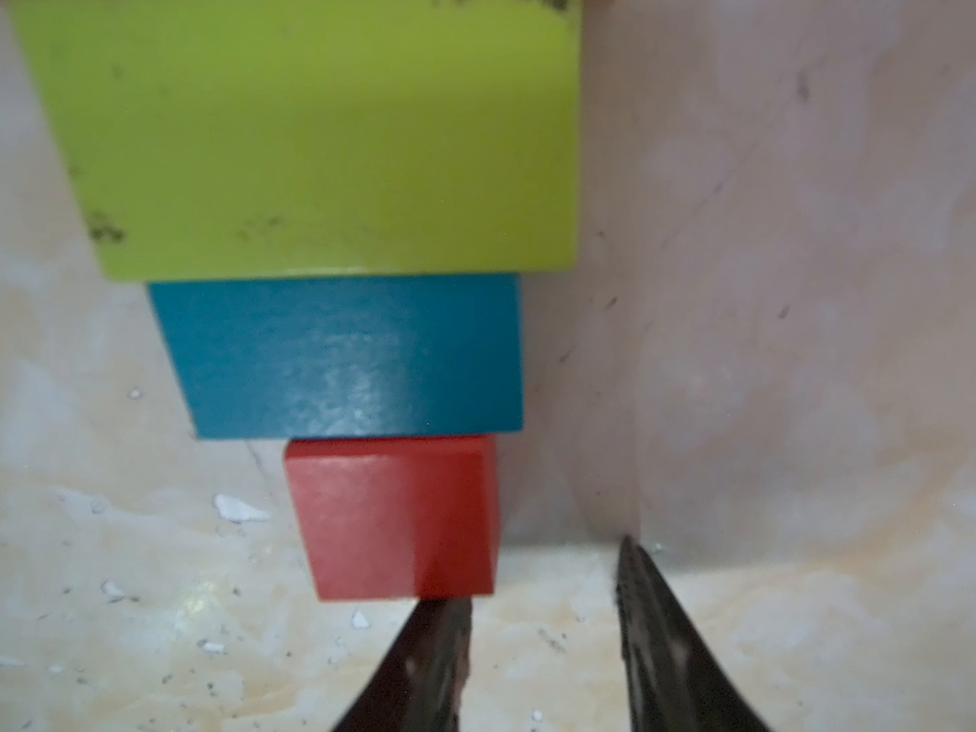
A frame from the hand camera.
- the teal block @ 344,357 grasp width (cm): 2.3
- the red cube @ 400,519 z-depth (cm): 7.0
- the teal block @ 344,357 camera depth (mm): 62
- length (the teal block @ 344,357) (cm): 4.9
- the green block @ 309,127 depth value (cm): 5.1
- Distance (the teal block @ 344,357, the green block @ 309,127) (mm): 27
